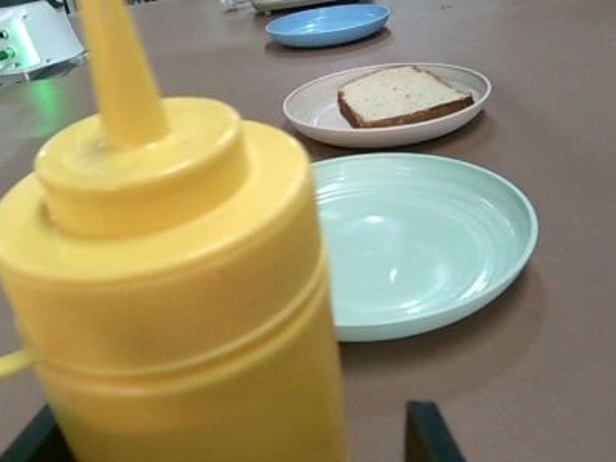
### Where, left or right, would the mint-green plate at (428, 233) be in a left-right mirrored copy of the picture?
left

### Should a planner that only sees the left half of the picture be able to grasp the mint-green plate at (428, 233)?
no

